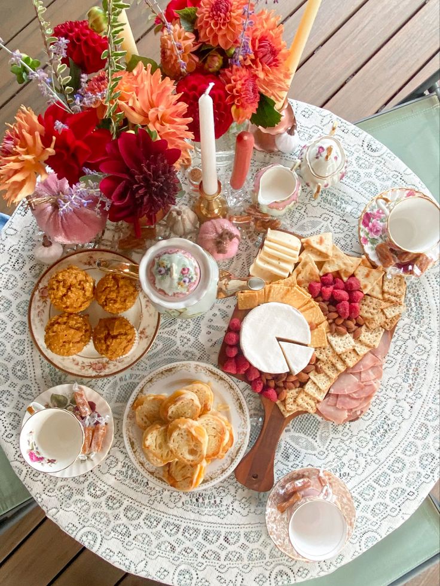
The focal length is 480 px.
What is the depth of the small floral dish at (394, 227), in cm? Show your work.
Edges: (400, 188), (400, 274)
Real size ≈ 20.2 cm
Apparent size = 274 - 188 = 86 px
Distance = focal length * real size / apparent size = 480 * 20.2 / 86 = 112.7 cm
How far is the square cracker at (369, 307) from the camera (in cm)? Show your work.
Edges: (367, 295), (367, 318)
Real size ≈ 5.5 cm
Apparent size = 318 - 295 = 23 px
Distance = focal length * real size / apparent size = 480 * 5.5 / 23 = 114.8 cm
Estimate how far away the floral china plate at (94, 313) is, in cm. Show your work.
Edges: (28, 316), (160, 316)
Real size ≈ 29.6 cm
Apparent size = 160 - 28 = 132 px
Distance = focal length * real size / apparent size = 480 * 29.6 / 132 = 107.6 cm
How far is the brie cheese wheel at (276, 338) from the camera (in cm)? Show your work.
Edges: (239, 338), (311, 338)
Real size ≈ 15.8 cm
Apparent size = 311 - 239 = 72 px
Distance = focal length * real size / apparent size = 480 * 15.8 / 72 = 105.3 cm
